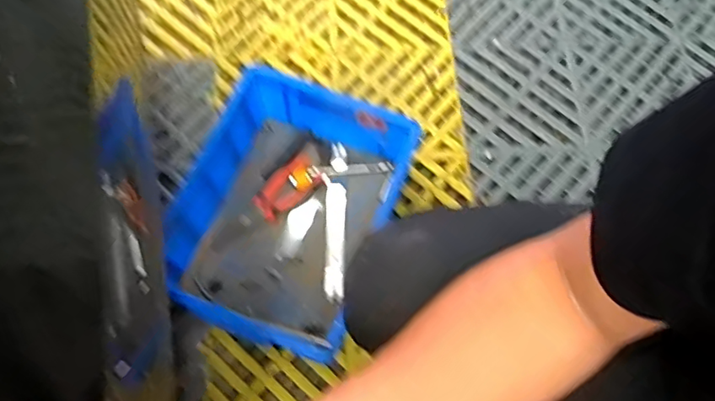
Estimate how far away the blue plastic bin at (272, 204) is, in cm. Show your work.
Edge pixels: (326, 88), (230, 334)
Physical size ≈ 36.7 cm
Size in pixels = √((326 - 230)² + (334 - 88)²) = 264 px
Focal length ≈ 570 px
Depth = focal length × physical size / size in pixels = 570 × 36.7 / 264 = 79.2 cm
